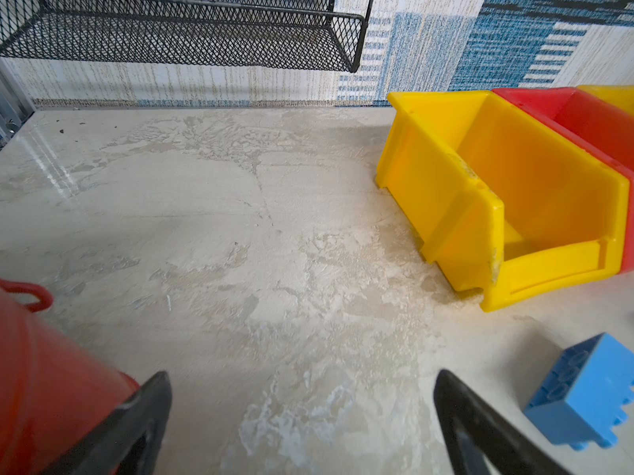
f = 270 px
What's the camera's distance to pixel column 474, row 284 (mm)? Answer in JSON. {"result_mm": 184}
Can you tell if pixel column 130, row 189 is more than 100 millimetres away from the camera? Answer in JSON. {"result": true}
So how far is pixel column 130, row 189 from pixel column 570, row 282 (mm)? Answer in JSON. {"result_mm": 350}
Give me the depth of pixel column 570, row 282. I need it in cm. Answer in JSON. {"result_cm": 18.8}
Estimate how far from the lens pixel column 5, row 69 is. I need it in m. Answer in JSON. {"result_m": 0.281}
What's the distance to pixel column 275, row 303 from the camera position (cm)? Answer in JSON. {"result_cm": 18.8}
